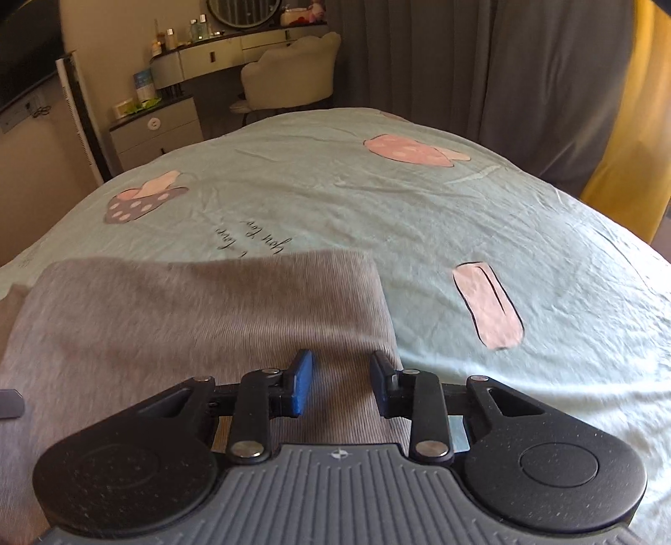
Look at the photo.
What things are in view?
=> In view are a gripper, a folded cloth, a bed with a printed sheet, a vanity table with bottles, a chair, a round mirror, drawers and curtains.
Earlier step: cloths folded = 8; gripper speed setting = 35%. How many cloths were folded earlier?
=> 8 cloths were folded earlier.
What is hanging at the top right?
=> Curtains are hanging there, one dark grey and one yellow.
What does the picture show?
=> A black gripper is held over a folded grey-brown cloth on a bed with a pale green printed sheet, with a vanity table and chair in the background.
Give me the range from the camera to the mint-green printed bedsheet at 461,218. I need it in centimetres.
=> 27.6 cm
